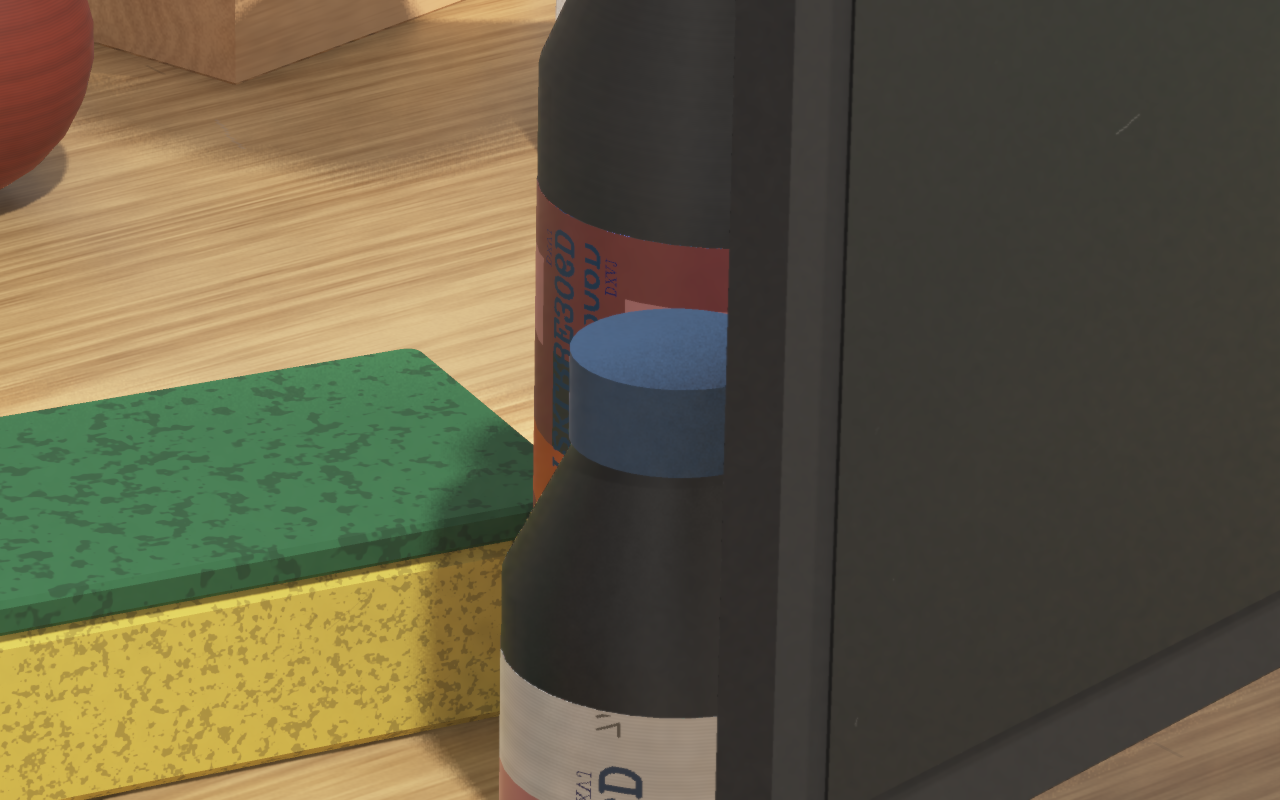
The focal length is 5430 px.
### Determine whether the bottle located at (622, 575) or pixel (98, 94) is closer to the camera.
the bottle located at (622, 575)

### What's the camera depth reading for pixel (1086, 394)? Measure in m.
0.608m

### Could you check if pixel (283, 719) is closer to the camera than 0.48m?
no

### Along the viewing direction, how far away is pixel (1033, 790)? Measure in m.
0.623m

